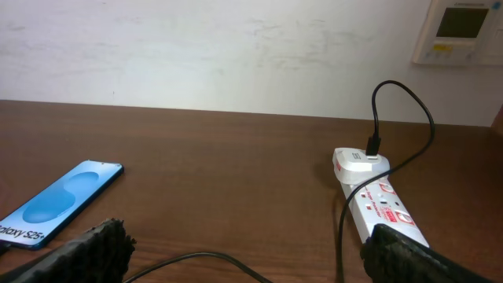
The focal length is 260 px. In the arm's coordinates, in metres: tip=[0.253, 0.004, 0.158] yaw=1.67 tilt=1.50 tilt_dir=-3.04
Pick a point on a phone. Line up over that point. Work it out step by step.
Phone: pixel (32, 225)
Spot straight below the gripper: below the picture
Error right in the picture ≈ -0.251 m
Error up in the picture ≈ 0.143 m
Picture right, in the arm's axes = (cos(yaw), sin(yaw)) = (cos(1.67), sin(1.67)) = (-0.099, 0.995)
Picture up, in the arm's axes = (-sin(yaw), cos(yaw)) = (-0.995, -0.099)
Move = error right * picture right + error up * picture up = -0.251 * (-0.099, 0.995) + 0.143 * (-0.995, -0.099) = (-0.117, -0.264) m
Goal = tip + move = (0.253, 0.004) + (-0.117, -0.264) = (0.136, -0.260) m
Length of the move = sqrt((-0.117)^2 + (-0.264)^2) = 0.289 m
Already lined up (within 0.02 m)? 0.289 >= 0.02, so no
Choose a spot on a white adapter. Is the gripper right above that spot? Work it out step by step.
White adapter: pixel (376, 205)
Spot straight below the gripper: below the picture
Error right in the picture ≈ 0.162 m
Error up in the picture ≈ 0.176 m
Picture right, in the arm's axes = (cos(yaw), sin(yaw)) = (cos(1.67), sin(1.67)) = (-0.099, 0.995)
Picture up, in the arm's axes = (-sin(yaw), cos(yaw)) = (-0.995, -0.099)
Move = error right * picture right + error up * picture up = 0.162 * (-0.099, 0.995) + 0.176 * (-0.995, -0.099) = (-0.191, 0.144) m
Goal = tip + move = (0.253, 0.004) + (-0.191, 0.144) = (0.062, 0.148) m
Length of the move = sqrt((-0.191)^2 + 0.144^2) = 0.239 m
Lined up (within 0.02 m)? 0.239 >= 0.02, so no
